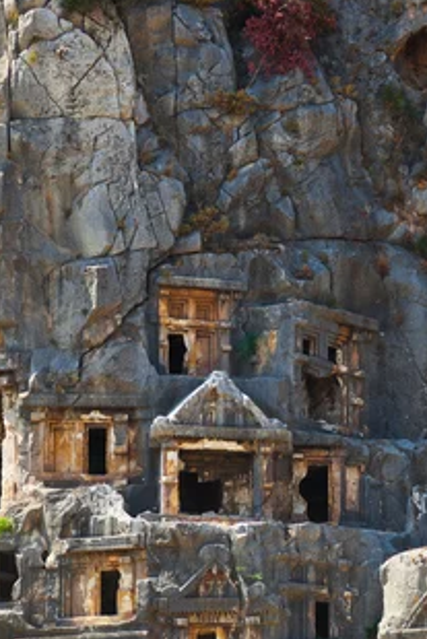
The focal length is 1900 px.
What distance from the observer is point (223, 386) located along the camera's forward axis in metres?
53.2

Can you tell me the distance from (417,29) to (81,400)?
16.8 metres

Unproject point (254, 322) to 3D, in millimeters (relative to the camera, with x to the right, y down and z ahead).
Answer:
(1227, 94, 56526)

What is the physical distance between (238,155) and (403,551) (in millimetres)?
14032

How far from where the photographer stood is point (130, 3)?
58.4 metres

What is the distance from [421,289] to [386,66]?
747 cm

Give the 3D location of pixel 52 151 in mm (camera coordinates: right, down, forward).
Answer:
(-4718, -4921, 55821)

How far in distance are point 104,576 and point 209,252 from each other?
11113 mm

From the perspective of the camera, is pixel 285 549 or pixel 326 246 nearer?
pixel 285 549

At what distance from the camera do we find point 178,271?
5612 centimetres

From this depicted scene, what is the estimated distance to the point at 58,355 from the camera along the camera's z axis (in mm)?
54314

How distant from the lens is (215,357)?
56099mm

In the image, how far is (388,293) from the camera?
59141mm

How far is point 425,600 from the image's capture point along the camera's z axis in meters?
47.0

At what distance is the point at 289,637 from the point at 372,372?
12.2 m

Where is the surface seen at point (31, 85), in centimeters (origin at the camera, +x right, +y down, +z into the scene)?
(-535, -689, 5623)

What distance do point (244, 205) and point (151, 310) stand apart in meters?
4.86

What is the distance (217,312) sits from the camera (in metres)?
56.4

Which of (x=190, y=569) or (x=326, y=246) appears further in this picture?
(x=326, y=246)

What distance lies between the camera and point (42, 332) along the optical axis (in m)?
54.7
